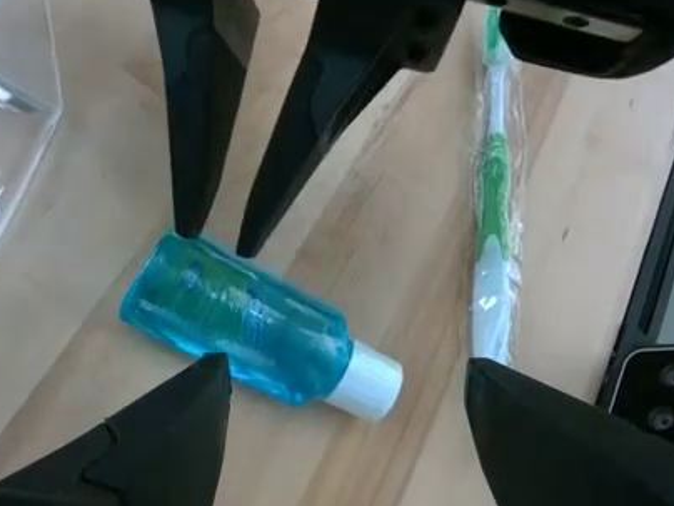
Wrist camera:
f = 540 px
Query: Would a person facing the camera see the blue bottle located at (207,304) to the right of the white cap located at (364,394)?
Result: Yes
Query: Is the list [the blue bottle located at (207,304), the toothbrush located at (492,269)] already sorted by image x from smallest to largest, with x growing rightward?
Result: Yes
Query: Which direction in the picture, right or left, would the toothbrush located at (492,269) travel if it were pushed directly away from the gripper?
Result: Right
